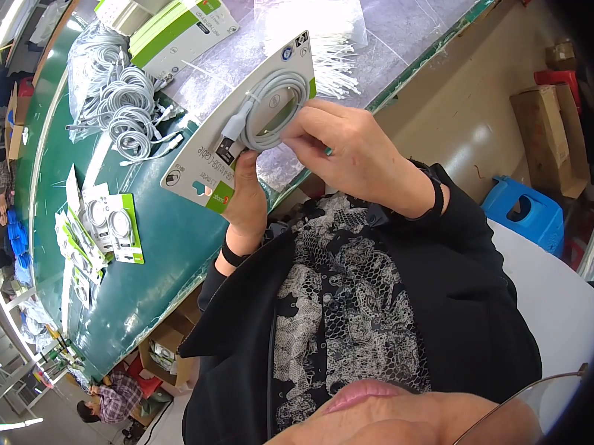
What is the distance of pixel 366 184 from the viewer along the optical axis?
0.184m

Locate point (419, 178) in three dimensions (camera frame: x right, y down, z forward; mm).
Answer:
(123, -43, 202)

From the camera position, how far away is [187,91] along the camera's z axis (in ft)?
1.128

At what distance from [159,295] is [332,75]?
62.1 cm

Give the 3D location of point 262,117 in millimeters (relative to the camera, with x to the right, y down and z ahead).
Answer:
(-31, -98, 197)

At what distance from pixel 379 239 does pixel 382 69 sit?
0.928ft

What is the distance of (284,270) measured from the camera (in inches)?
11.59

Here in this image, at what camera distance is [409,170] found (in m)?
0.196

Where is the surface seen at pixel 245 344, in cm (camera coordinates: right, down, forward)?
(-4.7, 12.0, 19.6)

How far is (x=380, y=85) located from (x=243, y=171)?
0.282 metres

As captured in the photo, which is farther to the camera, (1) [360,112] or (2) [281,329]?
(2) [281,329]

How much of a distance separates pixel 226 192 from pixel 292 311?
0.143 metres

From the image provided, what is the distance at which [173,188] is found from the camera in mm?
151

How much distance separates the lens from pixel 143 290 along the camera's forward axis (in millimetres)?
491

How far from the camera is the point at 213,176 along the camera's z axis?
18.9 centimetres

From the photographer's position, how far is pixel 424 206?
0.207 metres

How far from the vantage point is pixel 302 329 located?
0.201 metres

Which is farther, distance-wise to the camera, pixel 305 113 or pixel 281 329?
pixel 281 329

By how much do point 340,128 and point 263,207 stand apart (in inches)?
5.15

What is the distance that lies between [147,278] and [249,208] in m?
0.433
